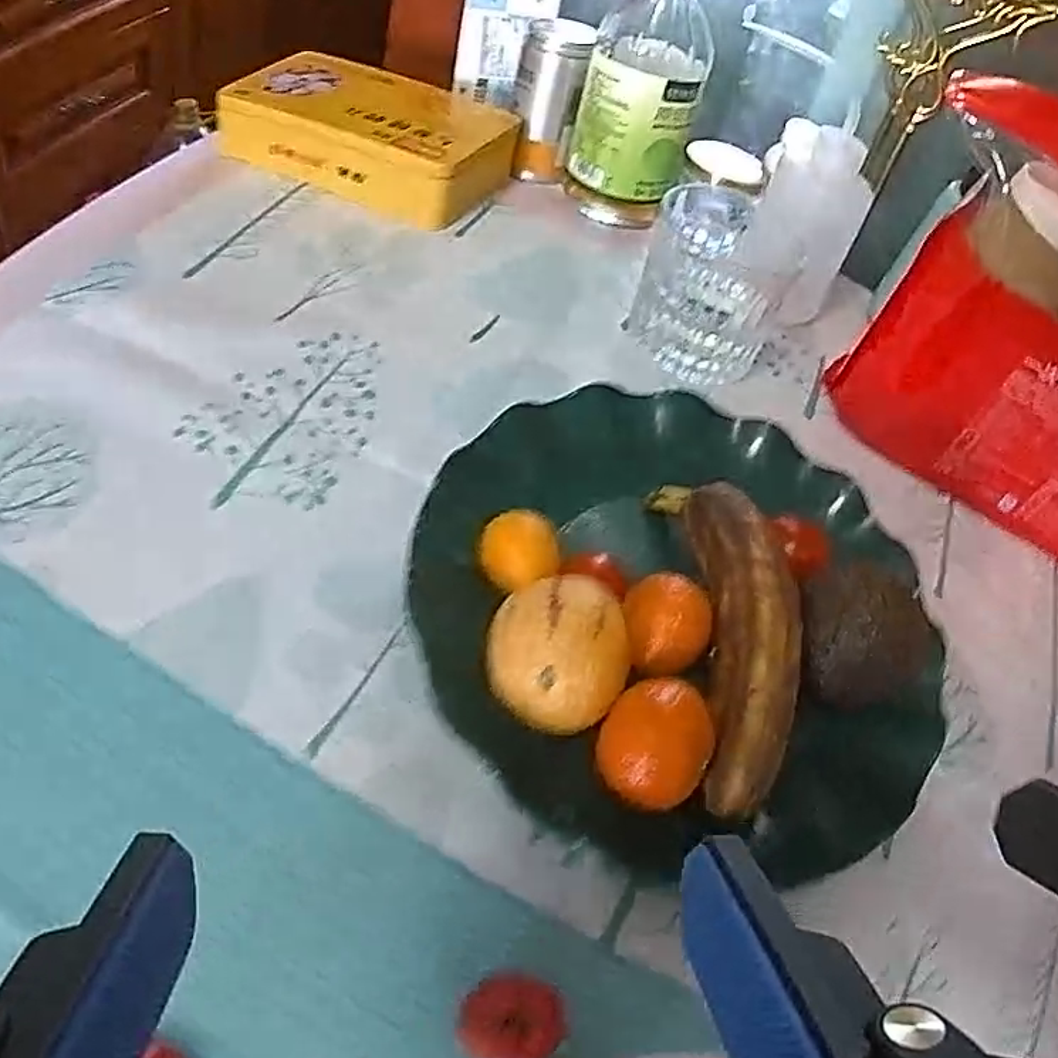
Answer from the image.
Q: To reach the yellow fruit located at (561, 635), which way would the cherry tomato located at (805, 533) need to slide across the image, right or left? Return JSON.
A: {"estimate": "left"}
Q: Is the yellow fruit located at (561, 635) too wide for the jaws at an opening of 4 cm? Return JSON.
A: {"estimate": true}
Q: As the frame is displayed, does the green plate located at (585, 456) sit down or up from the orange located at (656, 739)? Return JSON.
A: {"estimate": "up"}
